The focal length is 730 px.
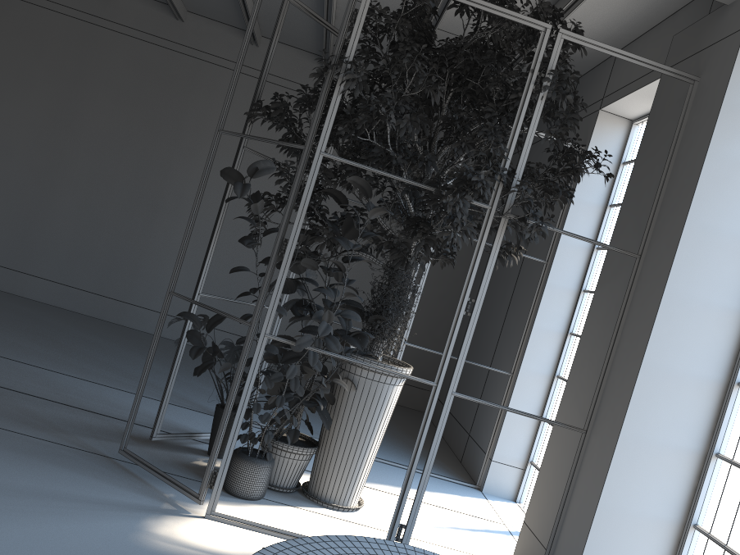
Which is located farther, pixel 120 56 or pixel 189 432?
pixel 120 56

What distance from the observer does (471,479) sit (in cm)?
716

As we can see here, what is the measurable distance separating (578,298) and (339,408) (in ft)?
9.31

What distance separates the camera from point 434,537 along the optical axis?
514cm

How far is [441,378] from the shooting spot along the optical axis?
172 inches

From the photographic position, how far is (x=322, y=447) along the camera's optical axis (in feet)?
17.0

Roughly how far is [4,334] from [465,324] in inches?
211

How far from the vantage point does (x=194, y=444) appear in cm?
564

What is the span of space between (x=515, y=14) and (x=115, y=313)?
7379mm

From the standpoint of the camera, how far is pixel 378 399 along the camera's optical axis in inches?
200

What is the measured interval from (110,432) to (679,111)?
4.50 metres

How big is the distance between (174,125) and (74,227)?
1922 millimetres

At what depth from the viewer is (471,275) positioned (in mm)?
4363

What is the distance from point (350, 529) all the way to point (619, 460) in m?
1.82

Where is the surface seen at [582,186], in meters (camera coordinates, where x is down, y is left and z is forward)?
(-0.85, -1.99, 6.79)

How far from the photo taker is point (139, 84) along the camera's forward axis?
9894 millimetres

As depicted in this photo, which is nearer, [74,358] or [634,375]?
[634,375]

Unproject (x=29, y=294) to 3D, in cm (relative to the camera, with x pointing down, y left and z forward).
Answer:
(23, 457, 987)

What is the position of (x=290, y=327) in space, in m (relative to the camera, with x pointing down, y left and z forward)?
(0.70, 1.10, 10.14)

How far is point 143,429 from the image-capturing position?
563 cm

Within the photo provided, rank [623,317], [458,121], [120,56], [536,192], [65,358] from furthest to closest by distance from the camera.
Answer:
[120,56], [65,358], [536,192], [458,121], [623,317]

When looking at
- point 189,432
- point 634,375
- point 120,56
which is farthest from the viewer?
point 120,56

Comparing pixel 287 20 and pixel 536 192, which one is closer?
pixel 536 192
